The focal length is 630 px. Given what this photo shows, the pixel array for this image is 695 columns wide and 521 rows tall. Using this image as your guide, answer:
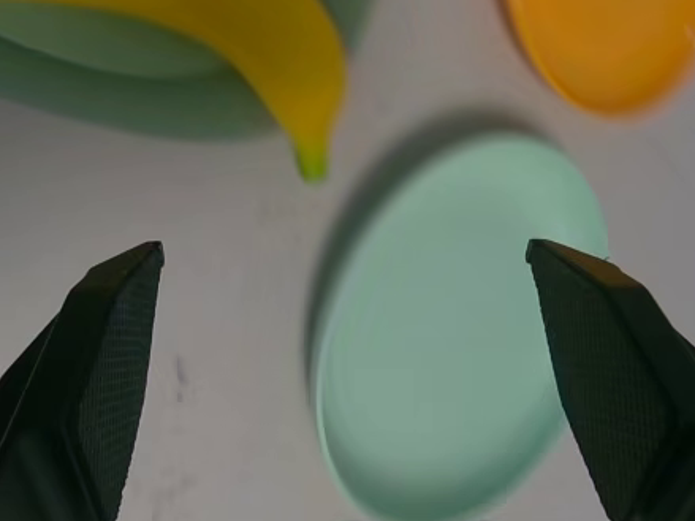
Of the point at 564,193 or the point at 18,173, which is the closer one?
the point at 18,173

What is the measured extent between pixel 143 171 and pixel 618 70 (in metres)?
0.238

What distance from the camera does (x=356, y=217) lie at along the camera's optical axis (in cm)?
25.4

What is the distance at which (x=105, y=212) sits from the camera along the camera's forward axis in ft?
0.646

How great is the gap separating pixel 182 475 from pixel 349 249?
110 millimetres

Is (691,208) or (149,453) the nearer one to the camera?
(149,453)

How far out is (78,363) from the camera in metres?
0.084

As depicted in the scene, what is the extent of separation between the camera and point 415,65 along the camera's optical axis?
0.818 feet

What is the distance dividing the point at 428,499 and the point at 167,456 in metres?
0.132

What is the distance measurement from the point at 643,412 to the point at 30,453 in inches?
3.16

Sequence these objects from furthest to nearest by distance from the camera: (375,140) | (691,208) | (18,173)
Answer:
(691,208)
(375,140)
(18,173)

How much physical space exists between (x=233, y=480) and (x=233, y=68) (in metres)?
0.161

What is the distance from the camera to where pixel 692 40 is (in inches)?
12.85

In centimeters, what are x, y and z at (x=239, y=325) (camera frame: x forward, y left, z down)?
(23.8, 4.1, 2.5)

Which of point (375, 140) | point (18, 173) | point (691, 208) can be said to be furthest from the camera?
point (691, 208)

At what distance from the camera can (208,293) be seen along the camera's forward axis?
8.95 inches

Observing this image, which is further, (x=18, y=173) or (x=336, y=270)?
(x=336, y=270)

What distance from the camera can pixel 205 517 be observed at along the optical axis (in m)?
0.250

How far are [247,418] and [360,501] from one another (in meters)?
0.067

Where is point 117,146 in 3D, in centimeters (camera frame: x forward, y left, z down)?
(19.4, 7.4, -3.7)

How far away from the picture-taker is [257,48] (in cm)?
20.3

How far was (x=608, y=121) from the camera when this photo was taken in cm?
31.9

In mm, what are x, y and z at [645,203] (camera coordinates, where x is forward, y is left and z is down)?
(346, -159, -31)
